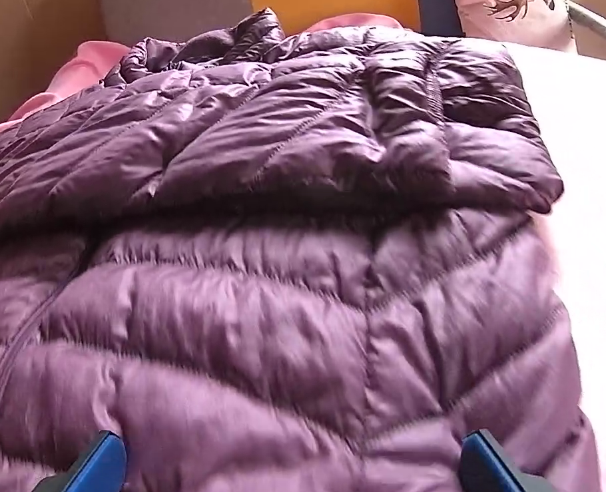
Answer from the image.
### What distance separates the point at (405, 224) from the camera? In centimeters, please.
16.3 centimeters

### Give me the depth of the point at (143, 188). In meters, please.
0.182 meters

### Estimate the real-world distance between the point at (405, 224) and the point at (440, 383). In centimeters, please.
7.1 centimeters

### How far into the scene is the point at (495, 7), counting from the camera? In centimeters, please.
72.4 centimeters

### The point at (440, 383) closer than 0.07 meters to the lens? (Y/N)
N

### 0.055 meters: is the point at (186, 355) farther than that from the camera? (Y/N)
Y

